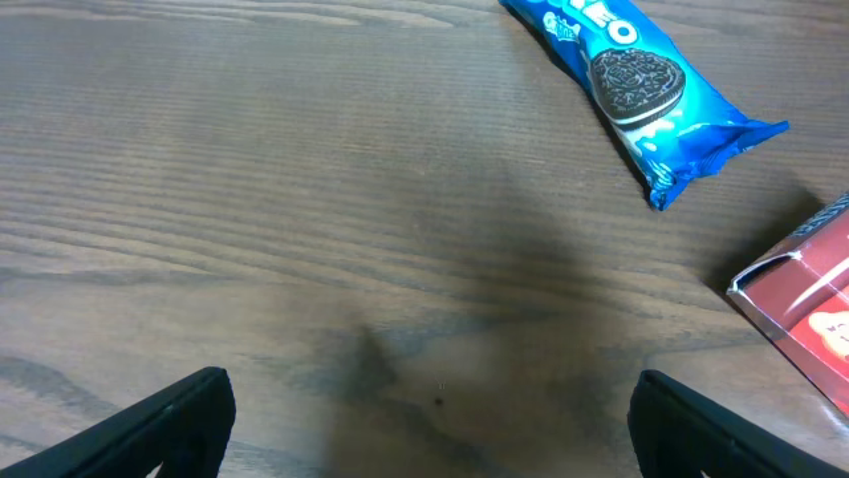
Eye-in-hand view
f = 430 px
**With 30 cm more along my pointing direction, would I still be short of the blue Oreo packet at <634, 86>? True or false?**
false

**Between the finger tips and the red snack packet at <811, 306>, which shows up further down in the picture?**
the finger tips

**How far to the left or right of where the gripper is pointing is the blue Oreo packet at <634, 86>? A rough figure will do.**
9 cm right

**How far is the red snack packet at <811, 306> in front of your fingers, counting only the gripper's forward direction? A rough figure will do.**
approx. 5 cm

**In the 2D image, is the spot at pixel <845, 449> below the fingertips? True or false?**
true

